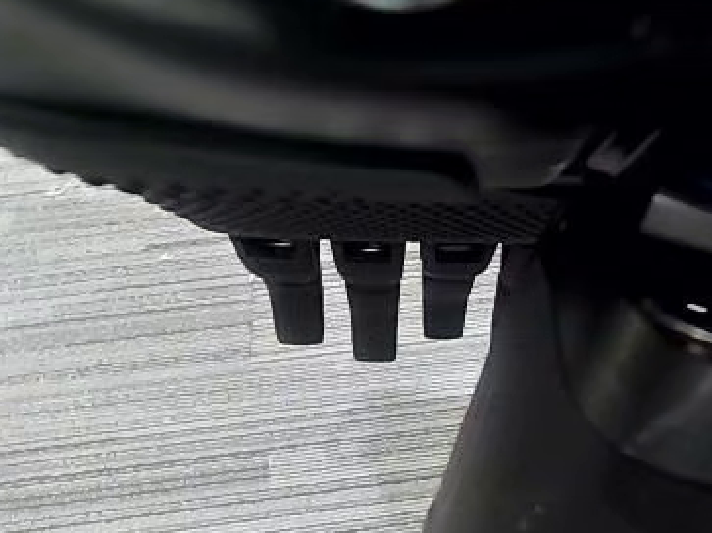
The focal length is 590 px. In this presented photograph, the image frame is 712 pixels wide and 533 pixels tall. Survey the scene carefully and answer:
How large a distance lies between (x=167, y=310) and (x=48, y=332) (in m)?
0.107

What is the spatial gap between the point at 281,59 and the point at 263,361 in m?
0.497

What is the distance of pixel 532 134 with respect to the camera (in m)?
0.056

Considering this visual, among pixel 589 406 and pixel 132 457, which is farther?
pixel 132 457

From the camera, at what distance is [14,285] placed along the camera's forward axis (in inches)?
24.51

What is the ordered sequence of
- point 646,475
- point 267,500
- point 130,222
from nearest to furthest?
point 646,475 < point 267,500 < point 130,222

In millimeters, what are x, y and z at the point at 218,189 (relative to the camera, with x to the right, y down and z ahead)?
(-15, -8, 71)

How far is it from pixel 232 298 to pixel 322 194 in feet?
1.710

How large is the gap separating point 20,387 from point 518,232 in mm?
580

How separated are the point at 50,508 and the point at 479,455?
51.8 cm

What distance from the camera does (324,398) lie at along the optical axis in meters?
0.506

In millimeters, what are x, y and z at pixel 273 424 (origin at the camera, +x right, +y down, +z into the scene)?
(-69, 133, 498)

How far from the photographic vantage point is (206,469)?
48.4cm

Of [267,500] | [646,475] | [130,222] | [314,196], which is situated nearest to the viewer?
[646,475]

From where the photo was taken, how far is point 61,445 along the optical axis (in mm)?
514

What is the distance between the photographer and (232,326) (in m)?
0.561

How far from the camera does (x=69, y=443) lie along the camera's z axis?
51.4 centimetres

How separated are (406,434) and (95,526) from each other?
0.824 feet

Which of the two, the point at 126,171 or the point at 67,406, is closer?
the point at 126,171

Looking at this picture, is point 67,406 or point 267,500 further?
point 67,406

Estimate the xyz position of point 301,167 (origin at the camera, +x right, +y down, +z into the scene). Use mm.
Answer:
(-5, -10, 65)

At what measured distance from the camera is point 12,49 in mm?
56

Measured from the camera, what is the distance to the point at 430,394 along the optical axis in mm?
494
